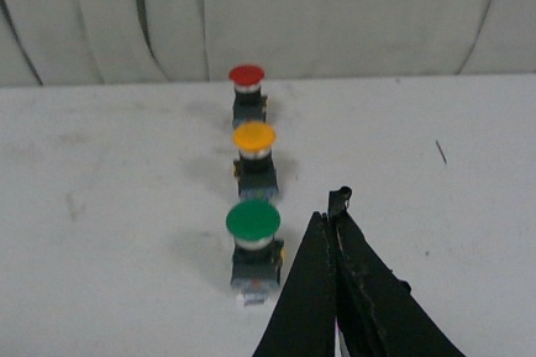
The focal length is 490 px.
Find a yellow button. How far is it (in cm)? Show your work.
Pixel: (252, 136)
Opposite edges: (234, 136), (274, 136)
Span in the image = 274 − 234 = 40 px
Actual span ≈ 3.5 cm
Depth = focal length × actual span / span in the image = 490 × 3.5 / 40 = 42.9 cm
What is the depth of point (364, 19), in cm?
59.0
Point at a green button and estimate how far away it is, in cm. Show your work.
Pixel: (252, 221)
Opposite edges: (226, 219), (279, 219)
Span in the image = 279 − 226 = 53 px
Actual span ≈ 3.6 cm
Depth = focal length × actual span / span in the image = 490 × 3.6 / 53 = 33.3 cm
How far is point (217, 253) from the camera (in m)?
0.410
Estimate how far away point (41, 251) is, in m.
0.418
